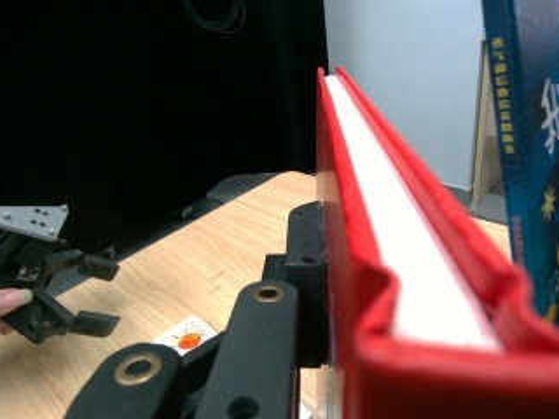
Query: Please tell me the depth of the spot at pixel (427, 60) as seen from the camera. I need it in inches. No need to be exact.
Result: ~57 in
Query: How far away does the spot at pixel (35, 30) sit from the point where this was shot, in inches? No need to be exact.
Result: ~46 in
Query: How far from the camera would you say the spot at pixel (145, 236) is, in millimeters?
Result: ~1722 mm
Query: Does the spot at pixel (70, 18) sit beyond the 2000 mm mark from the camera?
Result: no
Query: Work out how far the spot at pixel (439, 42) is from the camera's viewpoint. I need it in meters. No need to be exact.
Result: ~1.38 m
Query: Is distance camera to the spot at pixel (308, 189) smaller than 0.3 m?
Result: no
